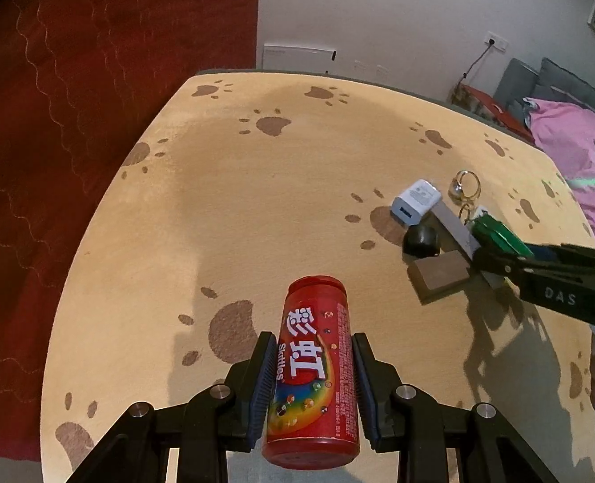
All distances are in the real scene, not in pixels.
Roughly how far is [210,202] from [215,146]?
0.081 meters

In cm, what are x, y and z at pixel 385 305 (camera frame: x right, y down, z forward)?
(6.4, 4.5, 18.8)

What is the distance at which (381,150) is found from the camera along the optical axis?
0.289m

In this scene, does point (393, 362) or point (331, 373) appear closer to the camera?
point (331, 373)

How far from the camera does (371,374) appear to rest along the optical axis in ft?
0.269

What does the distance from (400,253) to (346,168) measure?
0.102 metres

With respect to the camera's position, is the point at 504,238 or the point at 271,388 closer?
the point at 271,388

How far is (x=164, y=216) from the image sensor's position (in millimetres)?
214

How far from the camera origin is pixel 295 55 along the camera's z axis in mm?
1321

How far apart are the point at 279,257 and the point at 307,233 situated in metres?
0.031

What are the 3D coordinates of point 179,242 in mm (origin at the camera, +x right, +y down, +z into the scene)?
(-92, -1, 202)

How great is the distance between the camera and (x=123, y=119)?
251 mm

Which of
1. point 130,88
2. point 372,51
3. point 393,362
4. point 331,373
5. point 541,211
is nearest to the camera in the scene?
point 331,373

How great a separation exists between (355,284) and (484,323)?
120mm

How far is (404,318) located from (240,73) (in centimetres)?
43.0

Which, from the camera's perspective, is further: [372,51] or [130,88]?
[372,51]

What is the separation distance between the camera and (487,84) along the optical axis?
1257 millimetres

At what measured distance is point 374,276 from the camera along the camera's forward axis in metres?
0.200

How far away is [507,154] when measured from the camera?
0.355 m

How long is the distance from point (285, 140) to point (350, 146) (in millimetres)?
70

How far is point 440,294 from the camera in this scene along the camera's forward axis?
0.644 feet

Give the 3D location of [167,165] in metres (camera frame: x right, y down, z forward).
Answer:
(-0.132, -0.080, 0.250)

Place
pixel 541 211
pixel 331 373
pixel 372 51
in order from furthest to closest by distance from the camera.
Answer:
pixel 372 51 → pixel 541 211 → pixel 331 373
